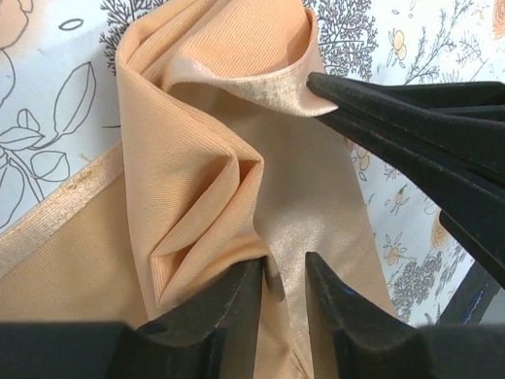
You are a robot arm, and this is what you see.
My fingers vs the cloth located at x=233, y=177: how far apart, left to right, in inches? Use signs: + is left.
0.5
